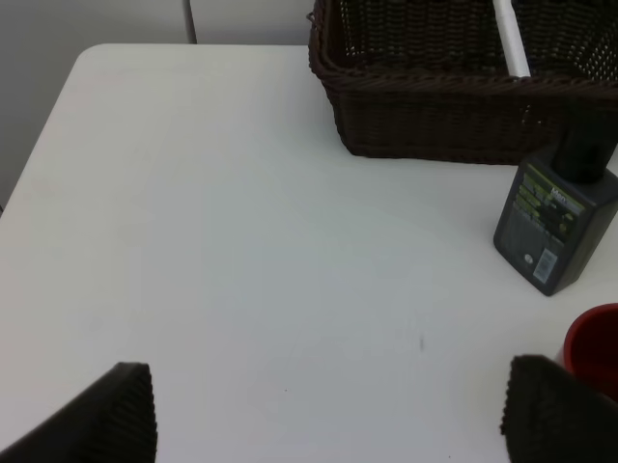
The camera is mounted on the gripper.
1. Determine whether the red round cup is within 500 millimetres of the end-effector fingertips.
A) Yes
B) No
A
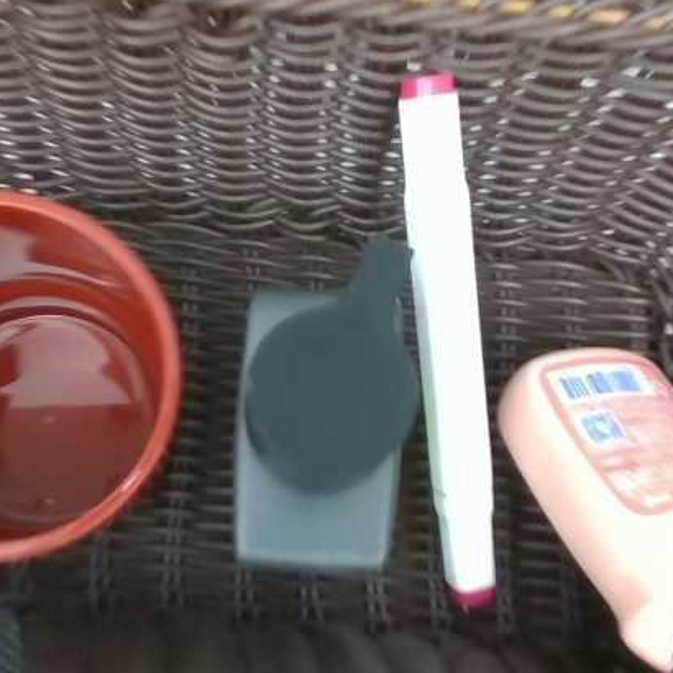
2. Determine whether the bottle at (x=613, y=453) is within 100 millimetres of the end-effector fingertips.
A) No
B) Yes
A
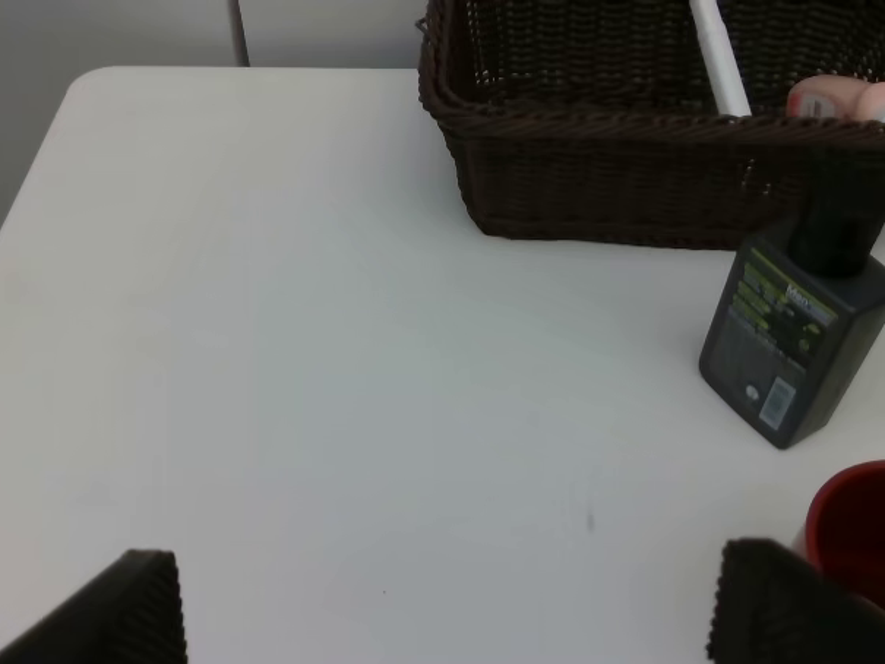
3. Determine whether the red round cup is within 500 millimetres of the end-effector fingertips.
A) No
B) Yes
B
